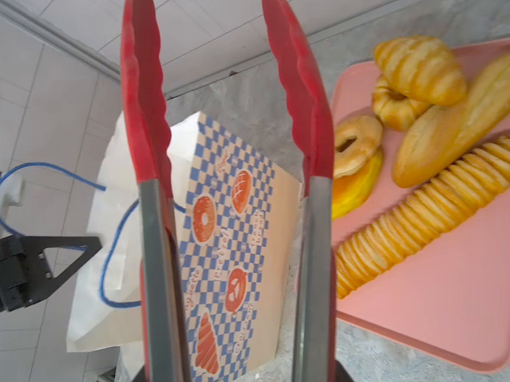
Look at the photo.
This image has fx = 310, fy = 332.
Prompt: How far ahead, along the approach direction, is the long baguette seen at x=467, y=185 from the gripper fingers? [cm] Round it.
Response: around 28 cm

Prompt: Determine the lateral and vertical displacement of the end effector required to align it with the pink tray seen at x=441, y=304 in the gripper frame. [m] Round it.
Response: right by 0.24 m, down by 0.20 m

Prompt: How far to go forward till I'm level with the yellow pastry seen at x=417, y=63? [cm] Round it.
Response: around 34 cm

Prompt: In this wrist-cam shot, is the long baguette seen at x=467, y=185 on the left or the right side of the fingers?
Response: right

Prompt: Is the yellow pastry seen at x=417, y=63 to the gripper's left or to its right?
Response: right

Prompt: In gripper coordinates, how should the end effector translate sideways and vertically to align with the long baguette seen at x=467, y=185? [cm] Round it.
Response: right by 26 cm, down by 7 cm

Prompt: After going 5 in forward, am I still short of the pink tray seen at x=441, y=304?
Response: yes

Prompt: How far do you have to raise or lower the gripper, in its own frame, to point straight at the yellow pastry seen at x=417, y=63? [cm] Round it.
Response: up by 5 cm

